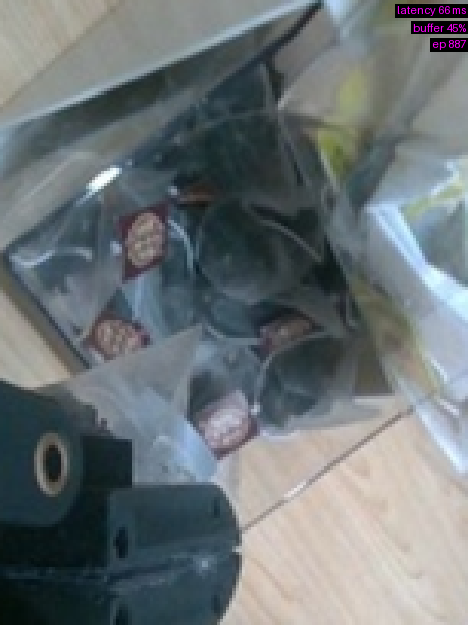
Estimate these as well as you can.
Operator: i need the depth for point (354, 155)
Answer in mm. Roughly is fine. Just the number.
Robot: 187
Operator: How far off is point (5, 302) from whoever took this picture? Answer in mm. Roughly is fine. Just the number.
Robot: 278
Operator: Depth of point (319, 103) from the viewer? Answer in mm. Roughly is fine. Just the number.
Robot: 186
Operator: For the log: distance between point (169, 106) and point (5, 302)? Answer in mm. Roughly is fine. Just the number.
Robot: 100
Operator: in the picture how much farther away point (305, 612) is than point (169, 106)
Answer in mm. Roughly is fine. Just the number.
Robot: 193
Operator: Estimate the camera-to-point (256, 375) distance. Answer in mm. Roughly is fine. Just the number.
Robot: 260
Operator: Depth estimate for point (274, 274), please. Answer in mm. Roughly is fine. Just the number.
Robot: 250
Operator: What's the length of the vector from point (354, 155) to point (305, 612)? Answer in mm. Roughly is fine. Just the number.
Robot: 307
